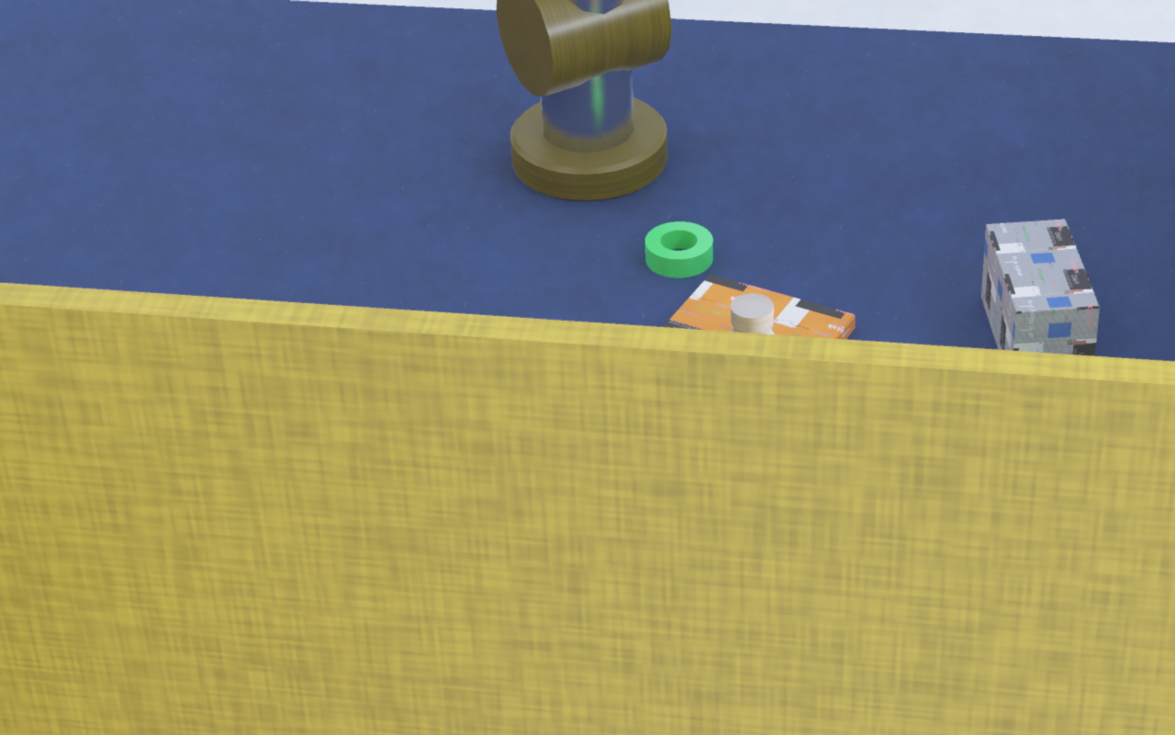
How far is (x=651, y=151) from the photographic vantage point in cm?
223.9

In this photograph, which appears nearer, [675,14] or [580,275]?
[580,275]

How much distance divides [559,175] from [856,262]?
277 mm

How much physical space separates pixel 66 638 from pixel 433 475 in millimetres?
281

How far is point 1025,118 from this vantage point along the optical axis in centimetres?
232.2

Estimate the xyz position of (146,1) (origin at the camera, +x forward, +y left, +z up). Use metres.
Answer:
(2.574, 0.451, 0.374)

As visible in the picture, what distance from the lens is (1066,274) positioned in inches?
78.32

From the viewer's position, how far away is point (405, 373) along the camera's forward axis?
1.348m

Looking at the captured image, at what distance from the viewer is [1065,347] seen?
197.5 centimetres

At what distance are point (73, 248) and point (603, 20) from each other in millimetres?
506

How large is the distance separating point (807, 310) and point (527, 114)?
37.5 cm

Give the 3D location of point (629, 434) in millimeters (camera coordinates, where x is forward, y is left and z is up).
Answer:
(1347, -22, -36)

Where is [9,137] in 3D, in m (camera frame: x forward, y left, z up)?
(2.366, 0.543, 0.216)

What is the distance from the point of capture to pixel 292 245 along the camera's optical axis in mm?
2199

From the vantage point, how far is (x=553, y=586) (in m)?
1.422

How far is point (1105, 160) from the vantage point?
7.413 ft

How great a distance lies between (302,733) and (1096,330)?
762 mm

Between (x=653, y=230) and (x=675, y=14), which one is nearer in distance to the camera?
(x=653, y=230)

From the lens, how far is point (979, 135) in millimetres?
2302

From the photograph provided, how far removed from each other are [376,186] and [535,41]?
0.706 ft

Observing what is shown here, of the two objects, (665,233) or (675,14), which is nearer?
(665,233)
